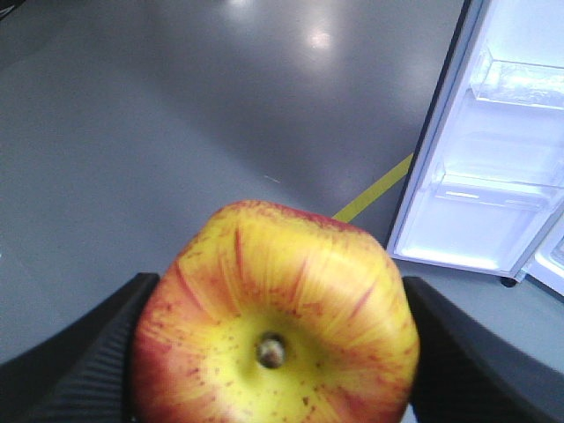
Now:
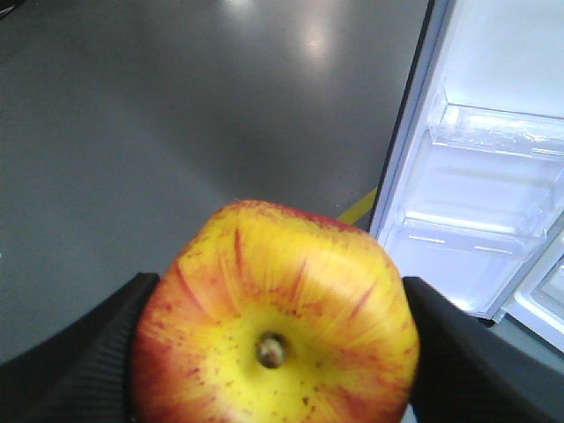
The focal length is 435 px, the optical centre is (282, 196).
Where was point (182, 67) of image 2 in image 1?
[203, 58]
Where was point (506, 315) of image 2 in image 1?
[526, 275]
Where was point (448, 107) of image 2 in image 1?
[493, 64]
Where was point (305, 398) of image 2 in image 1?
moved
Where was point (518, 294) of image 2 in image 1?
[538, 254]
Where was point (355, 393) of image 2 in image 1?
moved
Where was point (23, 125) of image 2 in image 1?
[56, 113]
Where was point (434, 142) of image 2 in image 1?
[477, 97]
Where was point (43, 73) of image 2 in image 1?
[69, 65]
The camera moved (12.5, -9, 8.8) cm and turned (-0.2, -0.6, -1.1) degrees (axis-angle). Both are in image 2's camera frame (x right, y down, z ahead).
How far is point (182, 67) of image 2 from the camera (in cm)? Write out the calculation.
Same point in image 1: (203, 58)
Lens distortion: small
With the camera's turn undone = (203, 58) rotated by (0.2, 0.6, 1.1) degrees = (210, 55)
Shift in x = 210 - 182 = 28 px
Pixels from centre = 210 - 282 = -72 px
Depth = (focal length * move right - pixels from centre * move ahead) / shift = (435 * 12.5 - (-72) * 8.8) / 28 = (5437.5 - (-633.6)) / 28 = 6071.1 / 28 = 216.8 cm
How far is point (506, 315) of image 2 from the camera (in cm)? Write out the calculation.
Same point in image 1: (526, 275)
Lens distortion: small
With the camera's turn undone = (526, 275) rotated by (0.2, 0.6, 1.1) degrees = (530, 279)
Shift in y = 279 - 315 = -36 px
Pixels from centre = 279 - 196 = 83 px
Depth = (focal length * move down - pixels from centre * move ahead) / shift = (435 * (-9) - 83 * 8.8) / (-36) = (-3915 - 730.4) / (-36) = -4645.4 / (-36) = 129.0 cm
